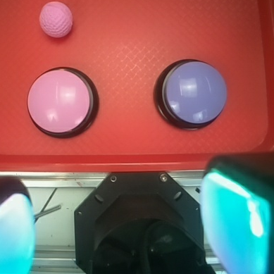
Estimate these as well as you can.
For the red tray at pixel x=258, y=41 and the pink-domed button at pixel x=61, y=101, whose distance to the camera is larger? The more distant is the red tray.
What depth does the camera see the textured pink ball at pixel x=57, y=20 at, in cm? Its depth is about 27.9 cm.
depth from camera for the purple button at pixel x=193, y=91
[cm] 27.0 cm, roughly.
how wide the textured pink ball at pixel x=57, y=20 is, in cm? I'd put it at 4.2 cm.
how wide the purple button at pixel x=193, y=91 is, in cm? That'd be about 7.7 cm.
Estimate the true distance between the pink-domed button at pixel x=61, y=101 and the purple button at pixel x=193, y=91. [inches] Roughly 6.0 in.
